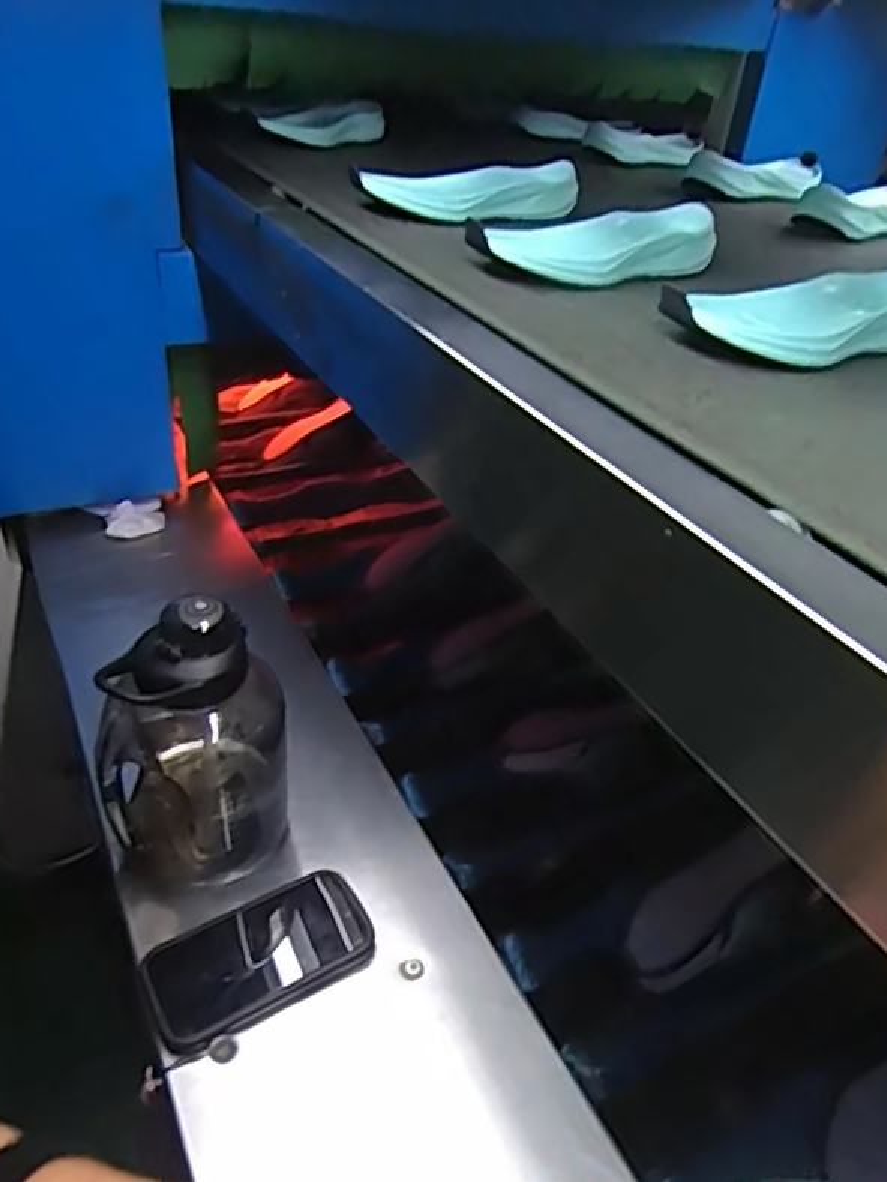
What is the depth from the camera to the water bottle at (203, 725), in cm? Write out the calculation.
Edges: (187, 595), (187, 889)
True size across the view ≈ 22.0 cm
Size in pixels = 889 - 595 = 294 px
Focal length ≈ 860 px
Distance = focal length · true size / size in pixels = 860 · 22.0 / 294 = 64.4 cm
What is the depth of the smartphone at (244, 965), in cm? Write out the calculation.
Edges: (152, 1016), (365, 910)
True size across the view ≈ 17.0 cm
Size in pixels = √((365 - 152)² + (1016 - 910)²) = 238 px
Distance = focal length · true size / size in pixels = 860 · 17.0 / 238 = 61.4 cm
